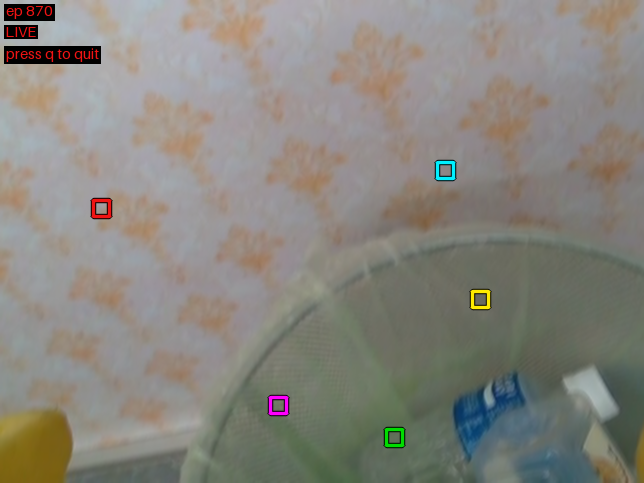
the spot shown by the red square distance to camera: 43.6 cm
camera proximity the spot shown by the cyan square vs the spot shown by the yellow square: the spot shown by the yellow square
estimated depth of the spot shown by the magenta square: 31.7 cm
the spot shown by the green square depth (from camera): 37.8 cm
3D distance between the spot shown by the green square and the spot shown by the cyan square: 19.0 cm
